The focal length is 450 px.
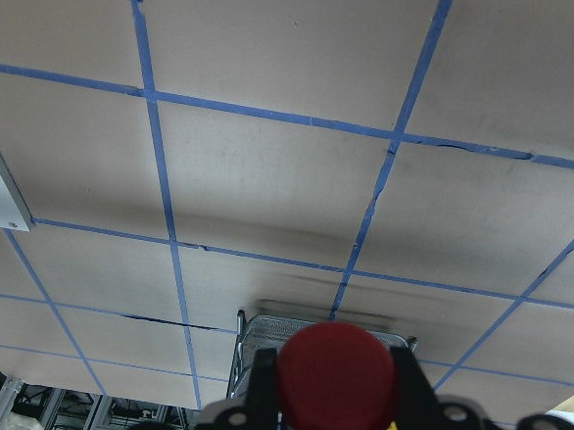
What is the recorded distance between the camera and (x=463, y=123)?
40.9 cm

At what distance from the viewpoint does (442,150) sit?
1.426ft

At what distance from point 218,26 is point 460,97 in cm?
21.4

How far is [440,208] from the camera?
1.624 ft

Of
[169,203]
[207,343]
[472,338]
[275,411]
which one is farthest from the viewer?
[207,343]

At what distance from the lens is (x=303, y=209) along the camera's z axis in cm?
52.7

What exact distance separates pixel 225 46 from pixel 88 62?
0.13m

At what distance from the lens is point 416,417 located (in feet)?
0.37

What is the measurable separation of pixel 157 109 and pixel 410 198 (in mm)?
278

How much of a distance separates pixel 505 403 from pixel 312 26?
2.743 ft

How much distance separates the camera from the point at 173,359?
2.971 feet

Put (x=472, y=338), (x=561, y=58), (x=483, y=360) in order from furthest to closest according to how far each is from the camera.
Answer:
1. (x=483, y=360)
2. (x=472, y=338)
3. (x=561, y=58)

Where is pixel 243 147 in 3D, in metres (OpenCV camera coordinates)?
(-0.045, -0.070, 0.466)

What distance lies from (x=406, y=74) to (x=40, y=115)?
0.37 m

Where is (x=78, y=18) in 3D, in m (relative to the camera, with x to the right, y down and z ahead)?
(-0.175, -0.165, 0.381)

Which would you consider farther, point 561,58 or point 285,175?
point 285,175

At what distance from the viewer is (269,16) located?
358mm

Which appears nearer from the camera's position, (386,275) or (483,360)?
(386,275)

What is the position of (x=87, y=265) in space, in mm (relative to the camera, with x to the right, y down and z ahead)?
(-298, 76, 685)

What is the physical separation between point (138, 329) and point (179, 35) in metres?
0.59

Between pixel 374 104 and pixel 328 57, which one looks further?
pixel 374 104

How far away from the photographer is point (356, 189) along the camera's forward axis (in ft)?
1.61

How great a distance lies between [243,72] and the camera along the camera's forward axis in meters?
0.40
